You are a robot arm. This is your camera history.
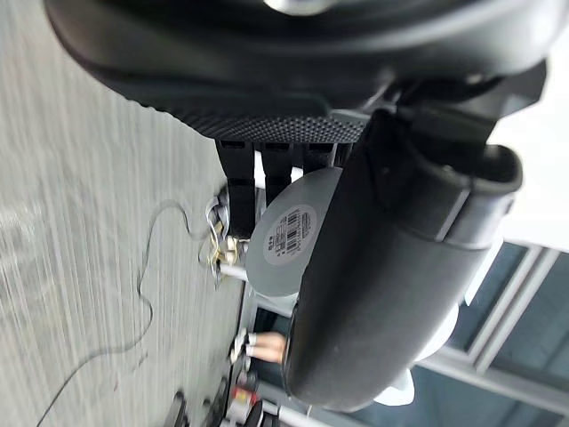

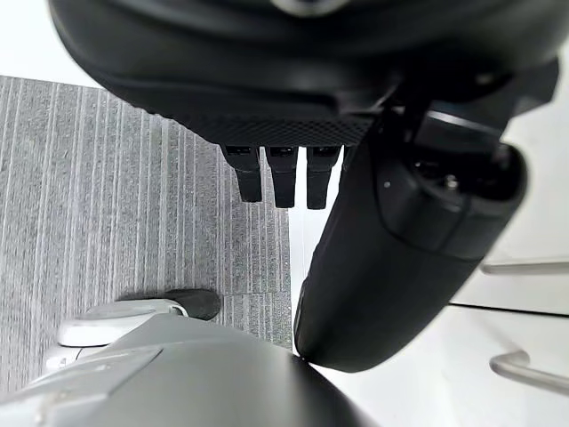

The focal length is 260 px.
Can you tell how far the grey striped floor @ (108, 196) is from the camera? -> 511 mm
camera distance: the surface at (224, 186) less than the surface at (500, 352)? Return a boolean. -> false
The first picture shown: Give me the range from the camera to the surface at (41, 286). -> 761 mm
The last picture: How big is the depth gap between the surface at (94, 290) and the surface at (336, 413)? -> 422 mm
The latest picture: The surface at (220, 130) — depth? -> 78 mm
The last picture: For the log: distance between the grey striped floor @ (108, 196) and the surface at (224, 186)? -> 219 mm
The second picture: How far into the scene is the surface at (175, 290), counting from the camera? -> 525 mm
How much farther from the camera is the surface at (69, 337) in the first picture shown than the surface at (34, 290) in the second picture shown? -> 436 mm
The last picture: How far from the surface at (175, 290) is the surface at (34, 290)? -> 228 mm
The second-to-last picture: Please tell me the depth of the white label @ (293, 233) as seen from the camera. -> 116 mm
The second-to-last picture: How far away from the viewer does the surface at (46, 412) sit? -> 863 mm
